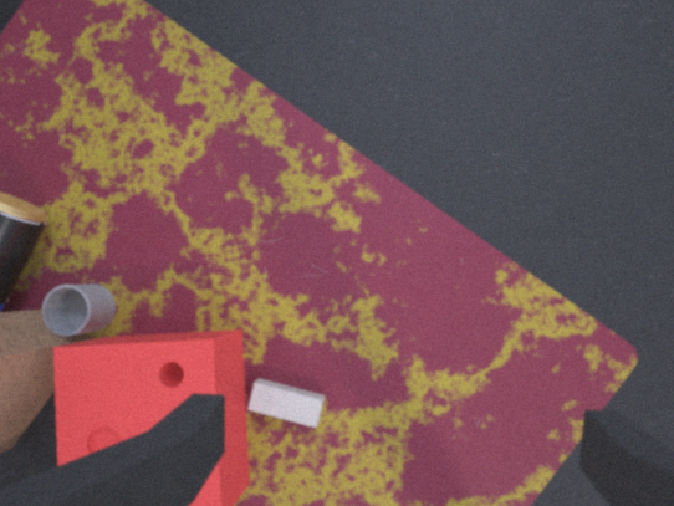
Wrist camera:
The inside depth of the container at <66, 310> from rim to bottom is 2.4 cm.
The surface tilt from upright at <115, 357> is 90 degrees.
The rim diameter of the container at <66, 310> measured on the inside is 3.6 cm.
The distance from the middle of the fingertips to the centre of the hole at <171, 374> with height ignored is 16.3 cm.
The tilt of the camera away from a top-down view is 8 degrees.
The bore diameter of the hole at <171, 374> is 1.8 cm.
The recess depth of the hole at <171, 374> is 1.6 cm.
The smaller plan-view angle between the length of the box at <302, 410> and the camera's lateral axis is 13 degrees.
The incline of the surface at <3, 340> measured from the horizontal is 90 degrees.
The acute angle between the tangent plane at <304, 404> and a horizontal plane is 0 degrees.
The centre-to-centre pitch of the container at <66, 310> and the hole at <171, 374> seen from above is 10.9 cm.
